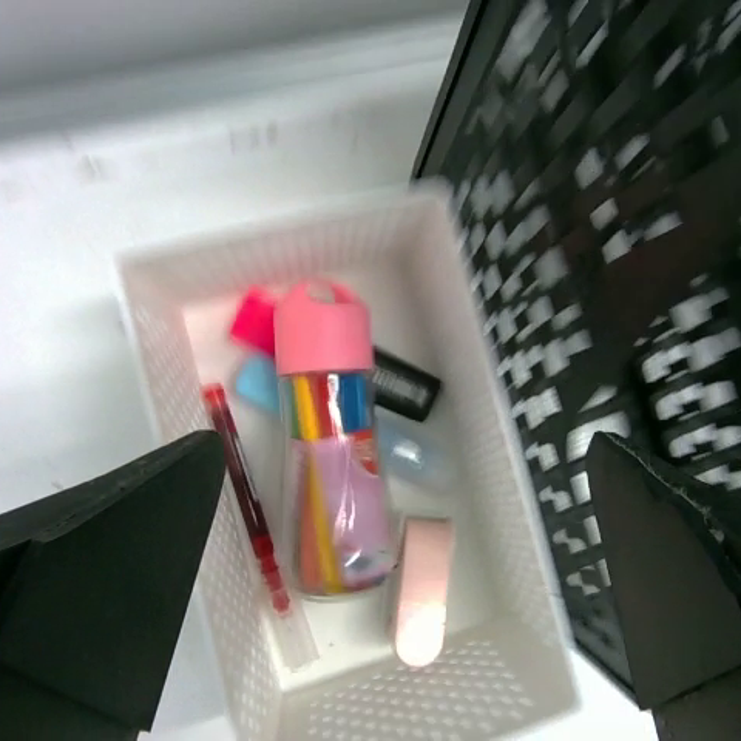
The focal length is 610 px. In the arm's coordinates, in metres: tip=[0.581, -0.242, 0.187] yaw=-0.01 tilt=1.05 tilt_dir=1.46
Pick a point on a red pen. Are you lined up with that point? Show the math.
Red pen: at (244, 500)
Spot straight below the gripper: (369, 457)
Gap right in the picture ≈ -0.057 m
Gap up in the picture ≈ -0.020 m
Picture right, in the arm's axes = (cos(yaw), sin(yaw)) = (cos(-0.01), sin(-0.01)) = (1.000, -0.010)
Picture up, in the arm's axes = (-sin(yaw), cos(yaw)) = (0.010, 1.000)
Move = gap right · picture right + gap up · picture up = -0.057 · (1.000, -0.010) + (-0.020) · (0.010, 1.000) = (-0.057, -0.019) m
New position = tip + move = (0.581, -0.242) + (-0.057, -0.019) = (0.524, -0.261) m
Length of the move = √((-0.057)² + (-0.019)²) = 0.060 m
Lined up (within 0.02 m)? 0.060 ≥ 0.02, so no
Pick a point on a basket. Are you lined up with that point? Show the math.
Basket: at (176, 388)
Spot straight below the gripper: (369, 457)
Gap right in the picture ≈ -0.081 m
Gap up in the picture ≈ 0.029 m
Picture right, in the arm's axes = (cos(yaw), sin(yaw)) = (cos(-0.01), sin(-0.01)) = (1.000, -0.010)
Picture up, in the arm's axes = (-sin(yaw), cos(yaw)) = (0.010, 1.000)
Move = gap right · picture right + gap up · picture up = -0.081 · (1.000, -0.010) + 0.029 · (0.010, 1.000) = (-0.081, 0.030) m
New position = tip + move = (0.581, -0.242) + (-0.081, 0.030) = (0.500, -0.212) m
Length of the move = √((-0.081)² + 0.030²) = 0.086 m
Lined up (within 0.02 m)? 0.086 ≥ 0.02, so no
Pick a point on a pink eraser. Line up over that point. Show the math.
Pink eraser: at (422, 610)
Spot straight below the gripper: (369, 457)
Gap right in the picture ≈ 0.025 m
Gap up in the picture ≈ -0.067 m
Picture right, in the arm's axes = (cos(yaw), sin(yaw)) = (cos(-0.01), sin(-0.01)) = (1.000, -0.010)
Picture up, in the arm's axes = (-sin(yaw), cos(yaw)) = (0.010, 1.000)
Move = gap right · picture right + gap up · picture up = 0.025 · (1.000, -0.010) + (-0.067) · (0.010, 1.000) = (0.024, -0.067) m
New position = tip + move = (0.581, -0.242) + (0.024, -0.067) = (0.605, -0.309) m
Length of the move = √(0.024² + (-0.067)²) = 0.071 m
Lined up already (within 0.02 m)? 0.071 ≥ 0.02, so no
